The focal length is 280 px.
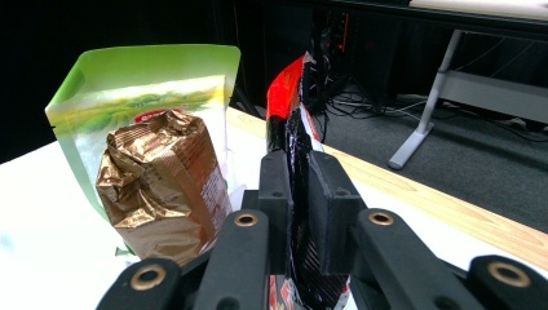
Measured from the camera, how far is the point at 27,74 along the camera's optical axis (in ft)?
3.153

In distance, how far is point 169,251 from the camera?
205 millimetres

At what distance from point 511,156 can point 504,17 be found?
1.006 metres

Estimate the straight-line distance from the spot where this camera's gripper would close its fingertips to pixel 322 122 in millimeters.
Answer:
1683

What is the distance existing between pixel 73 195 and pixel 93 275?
0.142m

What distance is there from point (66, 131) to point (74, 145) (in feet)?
0.043

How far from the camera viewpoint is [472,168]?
139.4cm

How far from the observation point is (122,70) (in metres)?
0.216

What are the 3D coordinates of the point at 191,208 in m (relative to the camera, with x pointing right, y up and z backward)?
(-0.056, -0.037, -0.194)

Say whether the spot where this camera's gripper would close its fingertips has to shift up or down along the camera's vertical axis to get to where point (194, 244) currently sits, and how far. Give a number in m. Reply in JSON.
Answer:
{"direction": "down", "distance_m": 0.061}

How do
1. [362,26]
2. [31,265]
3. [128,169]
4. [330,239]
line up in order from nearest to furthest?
[330,239]
[128,169]
[31,265]
[362,26]

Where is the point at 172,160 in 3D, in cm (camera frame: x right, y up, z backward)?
(-6.3, -0.4, -17.6)

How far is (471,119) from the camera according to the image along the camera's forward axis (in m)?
1.757

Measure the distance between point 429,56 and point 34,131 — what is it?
2089 mm

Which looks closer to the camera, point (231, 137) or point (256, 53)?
point (231, 137)

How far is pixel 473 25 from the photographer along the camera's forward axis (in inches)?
31.29

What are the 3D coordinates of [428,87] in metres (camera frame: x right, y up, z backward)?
(1.042, 0.456, -1.880)

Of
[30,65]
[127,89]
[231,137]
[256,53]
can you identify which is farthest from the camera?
[256,53]

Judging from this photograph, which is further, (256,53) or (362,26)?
(362,26)

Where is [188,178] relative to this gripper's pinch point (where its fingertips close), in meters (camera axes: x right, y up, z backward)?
(-0.065, -0.009, -0.073)

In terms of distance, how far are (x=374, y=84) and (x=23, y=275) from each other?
5.693ft

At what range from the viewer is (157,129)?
18.1 centimetres

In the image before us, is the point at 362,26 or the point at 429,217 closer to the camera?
the point at 429,217

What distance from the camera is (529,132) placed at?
1.643 m

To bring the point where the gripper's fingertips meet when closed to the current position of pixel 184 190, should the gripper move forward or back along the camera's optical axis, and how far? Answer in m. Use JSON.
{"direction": "forward", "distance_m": 0.073}

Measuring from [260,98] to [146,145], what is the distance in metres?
1.605

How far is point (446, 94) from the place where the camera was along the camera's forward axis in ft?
4.736
